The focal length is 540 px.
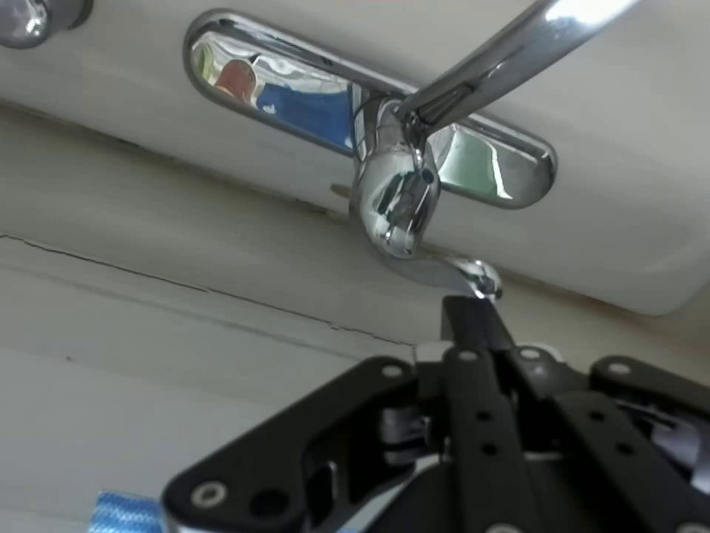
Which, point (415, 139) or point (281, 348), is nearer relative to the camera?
point (415, 139)

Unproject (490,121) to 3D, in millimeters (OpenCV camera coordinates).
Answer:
(91, -97, 361)

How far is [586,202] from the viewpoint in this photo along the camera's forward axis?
0.401 metres

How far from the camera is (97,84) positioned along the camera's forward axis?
344 mm

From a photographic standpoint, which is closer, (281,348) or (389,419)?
(389,419)

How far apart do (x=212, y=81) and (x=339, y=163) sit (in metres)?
0.096

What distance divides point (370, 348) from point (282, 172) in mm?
137

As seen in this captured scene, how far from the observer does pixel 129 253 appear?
0.343 m

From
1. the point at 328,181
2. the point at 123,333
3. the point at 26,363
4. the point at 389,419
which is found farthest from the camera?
the point at 328,181

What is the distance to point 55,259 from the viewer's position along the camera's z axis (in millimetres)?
323

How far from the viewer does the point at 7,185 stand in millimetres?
337

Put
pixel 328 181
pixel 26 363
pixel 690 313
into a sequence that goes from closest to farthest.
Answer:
1. pixel 26 363
2. pixel 328 181
3. pixel 690 313

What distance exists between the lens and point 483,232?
418 mm

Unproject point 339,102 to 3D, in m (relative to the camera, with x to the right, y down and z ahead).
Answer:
(-0.010, -0.104, 0.346)

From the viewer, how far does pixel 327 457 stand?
0.325 ft

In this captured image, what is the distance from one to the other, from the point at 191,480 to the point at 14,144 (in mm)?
344

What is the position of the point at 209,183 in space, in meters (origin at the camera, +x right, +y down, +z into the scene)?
(-0.103, -0.058, 0.387)

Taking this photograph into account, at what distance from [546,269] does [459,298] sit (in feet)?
1.007

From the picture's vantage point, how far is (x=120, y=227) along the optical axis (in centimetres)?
34.8

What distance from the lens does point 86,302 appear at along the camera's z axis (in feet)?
1.018

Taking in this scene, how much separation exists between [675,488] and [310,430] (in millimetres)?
59

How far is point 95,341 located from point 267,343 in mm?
96

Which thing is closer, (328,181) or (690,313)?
(328,181)
